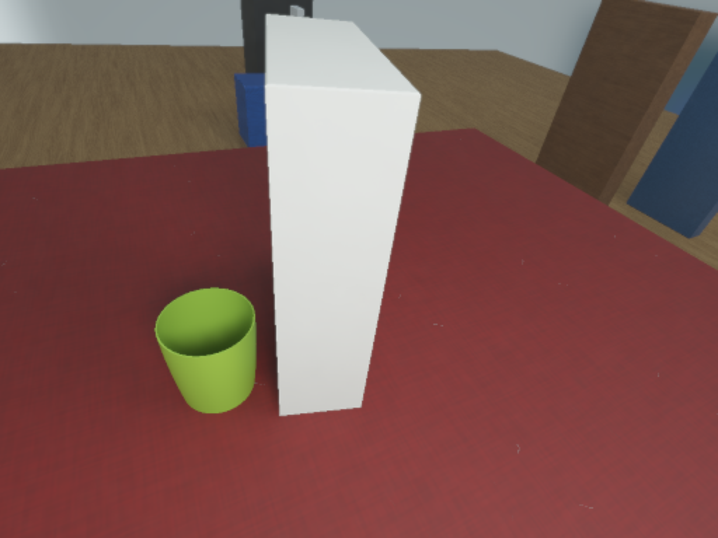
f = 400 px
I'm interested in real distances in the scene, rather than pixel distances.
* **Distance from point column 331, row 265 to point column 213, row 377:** 4.9 inches
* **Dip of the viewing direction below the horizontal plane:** 39 degrees
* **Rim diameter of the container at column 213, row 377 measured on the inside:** 2.5 inches
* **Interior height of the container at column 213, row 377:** 2.9 inches
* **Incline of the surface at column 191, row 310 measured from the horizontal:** 88 degrees
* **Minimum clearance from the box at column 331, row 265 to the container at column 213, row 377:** 0.6 inches
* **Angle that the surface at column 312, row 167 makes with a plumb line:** 0 degrees
